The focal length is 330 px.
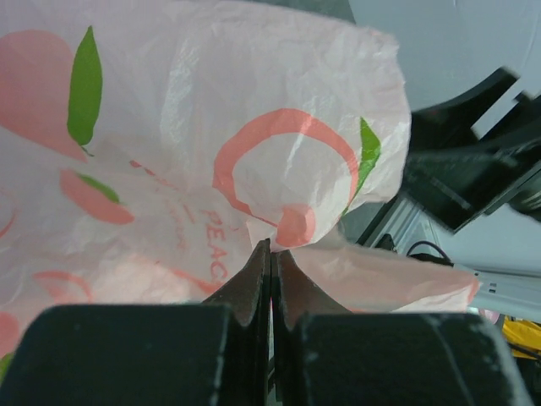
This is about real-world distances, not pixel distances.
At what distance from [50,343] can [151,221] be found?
0.28 meters

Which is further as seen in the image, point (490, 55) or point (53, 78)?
point (490, 55)

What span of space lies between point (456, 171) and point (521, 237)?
2.280ft

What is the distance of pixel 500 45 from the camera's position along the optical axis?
576 millimetres

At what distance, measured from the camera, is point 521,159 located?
21.0 cm

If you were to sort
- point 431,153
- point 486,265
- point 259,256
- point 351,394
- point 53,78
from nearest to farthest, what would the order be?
1. point 351,394
2. point 259,256
3. point 431,153
4. point 53,78
5. point 486,265

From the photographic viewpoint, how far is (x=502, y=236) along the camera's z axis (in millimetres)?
781

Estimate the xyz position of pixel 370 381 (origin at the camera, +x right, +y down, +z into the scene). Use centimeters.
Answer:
(0.9, 1.6, 2.9)

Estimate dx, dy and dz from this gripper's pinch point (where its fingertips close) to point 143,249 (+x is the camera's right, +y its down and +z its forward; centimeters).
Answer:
(-11.5, 2.1, 14.2)

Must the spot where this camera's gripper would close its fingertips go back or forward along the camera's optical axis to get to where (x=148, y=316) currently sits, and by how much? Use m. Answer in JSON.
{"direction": "back", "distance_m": 0.116}

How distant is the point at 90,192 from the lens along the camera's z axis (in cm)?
29.1

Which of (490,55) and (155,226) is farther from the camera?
(490,55)

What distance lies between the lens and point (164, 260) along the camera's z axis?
28.9 centimetres

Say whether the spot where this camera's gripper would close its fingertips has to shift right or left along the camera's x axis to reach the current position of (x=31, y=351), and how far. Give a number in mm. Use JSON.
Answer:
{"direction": "left", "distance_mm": 21}

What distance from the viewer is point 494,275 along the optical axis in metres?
0.79

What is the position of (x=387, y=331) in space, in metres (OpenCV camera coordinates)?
(0.011, 0.012, 0.032)

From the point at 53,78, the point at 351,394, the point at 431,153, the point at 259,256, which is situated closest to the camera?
the point at 351,394

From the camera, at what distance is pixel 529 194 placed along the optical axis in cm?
24.5

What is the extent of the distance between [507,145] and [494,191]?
0.03 m

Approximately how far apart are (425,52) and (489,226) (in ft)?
1.43

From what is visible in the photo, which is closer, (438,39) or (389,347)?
(389,347)

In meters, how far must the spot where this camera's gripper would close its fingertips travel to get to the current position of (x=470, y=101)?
0.23

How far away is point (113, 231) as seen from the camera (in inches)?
11.49

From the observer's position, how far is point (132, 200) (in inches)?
11.61

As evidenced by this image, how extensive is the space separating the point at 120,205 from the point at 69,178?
0.160 feet

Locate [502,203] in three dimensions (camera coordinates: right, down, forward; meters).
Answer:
(0.164, -0.001, 0.236)

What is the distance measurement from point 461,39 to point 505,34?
0.07m
